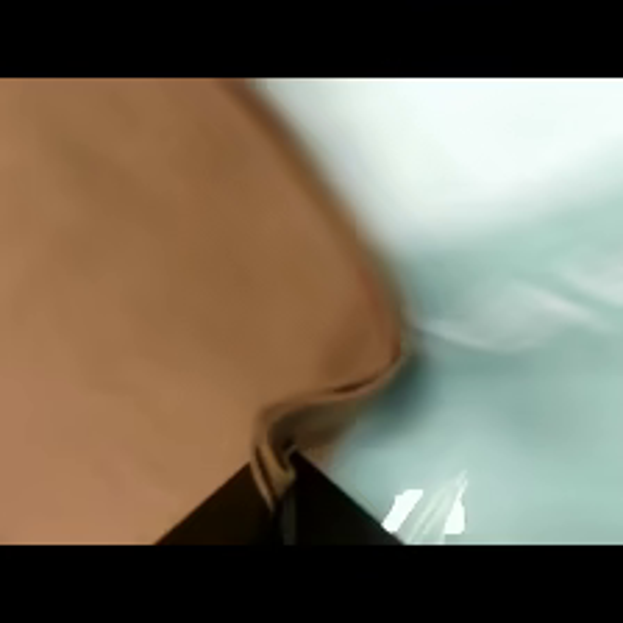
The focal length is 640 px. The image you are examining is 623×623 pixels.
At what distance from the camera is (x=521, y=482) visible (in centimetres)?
16.9

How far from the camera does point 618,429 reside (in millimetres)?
147

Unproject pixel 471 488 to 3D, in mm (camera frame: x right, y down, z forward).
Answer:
(56, 40, 179)

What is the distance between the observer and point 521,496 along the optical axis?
170 millimetres

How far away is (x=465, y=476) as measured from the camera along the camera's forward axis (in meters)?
0.18

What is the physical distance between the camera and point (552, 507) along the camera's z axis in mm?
167

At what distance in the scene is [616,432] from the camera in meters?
0.15

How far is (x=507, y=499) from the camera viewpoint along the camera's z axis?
0.17 metres

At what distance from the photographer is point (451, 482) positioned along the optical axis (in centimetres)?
18.2

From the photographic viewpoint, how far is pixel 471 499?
0.18 metres

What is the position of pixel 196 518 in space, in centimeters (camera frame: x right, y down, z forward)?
(-1.7, 3.9, 14.2)
